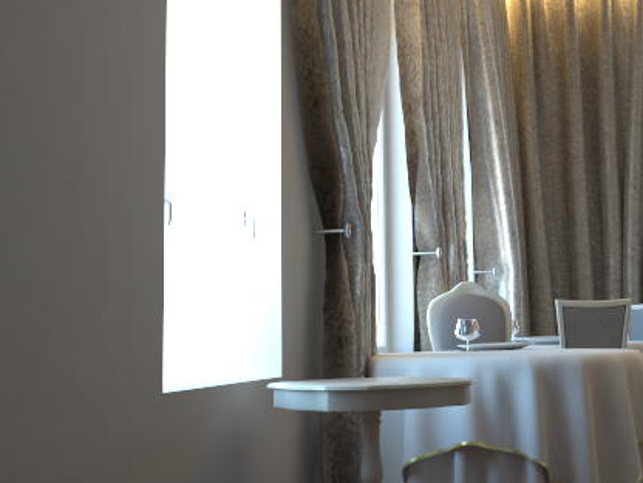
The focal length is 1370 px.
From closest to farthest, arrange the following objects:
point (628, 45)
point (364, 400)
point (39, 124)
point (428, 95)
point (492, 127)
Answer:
point (39, 124)
point (364, 400)
point (428, 95)
point (492, 127)
point (628, 45)

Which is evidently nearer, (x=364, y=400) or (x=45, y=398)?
(x=45, y=398)

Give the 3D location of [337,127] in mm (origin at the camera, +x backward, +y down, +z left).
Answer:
(-6563, -544, -78)

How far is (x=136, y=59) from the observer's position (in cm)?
472

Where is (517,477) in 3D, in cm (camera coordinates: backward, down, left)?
(-629, 106, -89)

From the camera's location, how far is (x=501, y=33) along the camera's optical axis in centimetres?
1170

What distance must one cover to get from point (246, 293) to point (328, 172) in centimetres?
76

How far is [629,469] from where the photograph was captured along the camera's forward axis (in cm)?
634

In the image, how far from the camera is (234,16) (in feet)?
20.9

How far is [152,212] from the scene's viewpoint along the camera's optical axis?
15.8 ft

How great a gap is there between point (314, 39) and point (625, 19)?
668 centimetres

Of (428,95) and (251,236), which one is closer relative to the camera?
(251,236)

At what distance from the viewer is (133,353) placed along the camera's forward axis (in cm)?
467

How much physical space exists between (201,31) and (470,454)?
90.5 inches

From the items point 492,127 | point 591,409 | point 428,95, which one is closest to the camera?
point 591,409

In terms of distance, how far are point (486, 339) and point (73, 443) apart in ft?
13.7

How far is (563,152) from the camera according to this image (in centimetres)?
1246

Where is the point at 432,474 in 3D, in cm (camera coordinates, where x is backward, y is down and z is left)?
(-639, 106, -51)

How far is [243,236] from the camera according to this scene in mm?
6302

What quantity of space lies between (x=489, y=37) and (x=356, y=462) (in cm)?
526

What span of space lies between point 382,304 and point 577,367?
2.73 metres

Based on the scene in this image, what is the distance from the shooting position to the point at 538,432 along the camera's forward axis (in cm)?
617

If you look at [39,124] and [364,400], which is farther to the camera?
[364,400]
